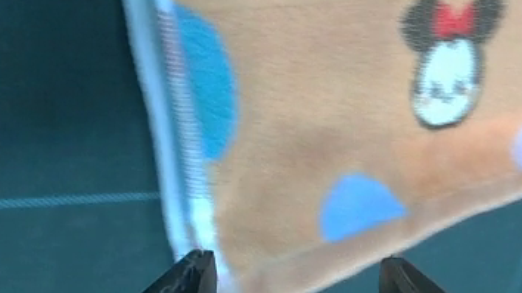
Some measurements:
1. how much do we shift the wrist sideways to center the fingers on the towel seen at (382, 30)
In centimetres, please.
Close to 3 cm right.
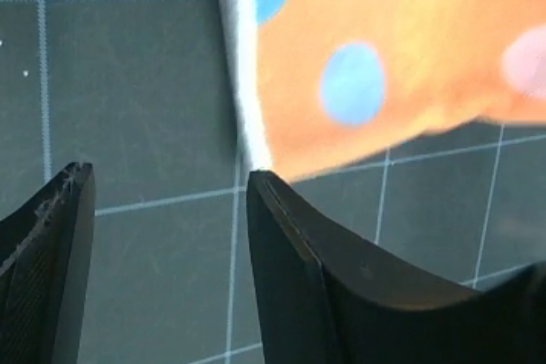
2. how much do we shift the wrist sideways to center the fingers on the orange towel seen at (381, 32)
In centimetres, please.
Close to 11 cm right.
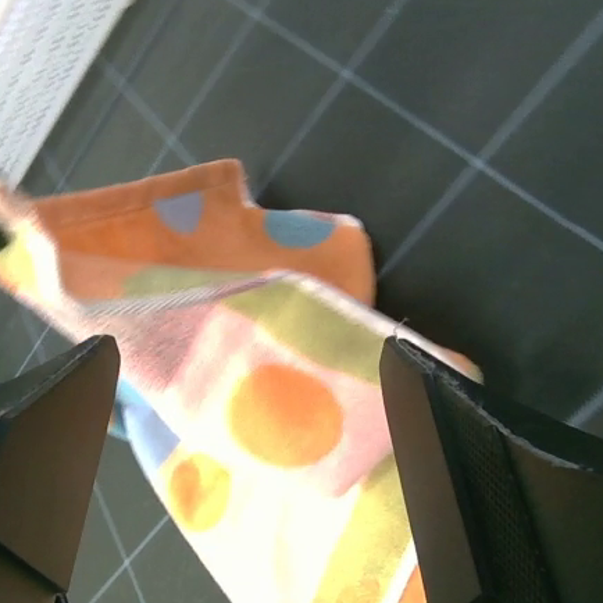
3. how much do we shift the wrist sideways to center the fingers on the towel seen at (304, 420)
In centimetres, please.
Close to 2 cm right.
